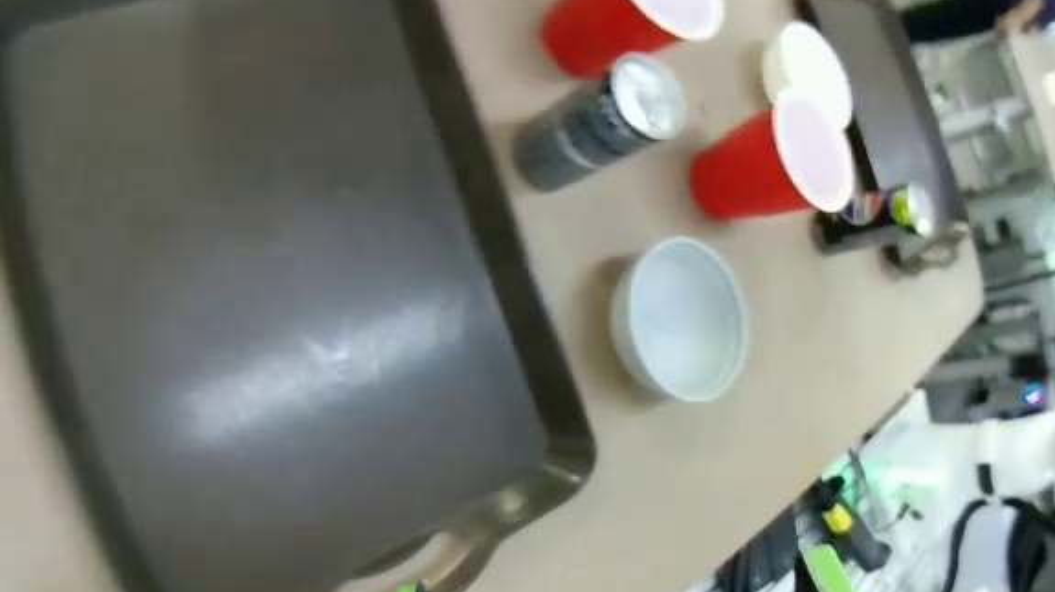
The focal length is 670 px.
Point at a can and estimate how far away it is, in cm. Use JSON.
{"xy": [621, 112], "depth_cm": 34.8}
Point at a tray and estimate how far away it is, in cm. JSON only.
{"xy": [299, 361], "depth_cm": 33.3}
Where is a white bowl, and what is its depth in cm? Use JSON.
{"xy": [679, 306], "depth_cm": 49.8}
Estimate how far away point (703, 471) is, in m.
0.510
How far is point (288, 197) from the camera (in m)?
0.336
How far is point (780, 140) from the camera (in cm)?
43.6
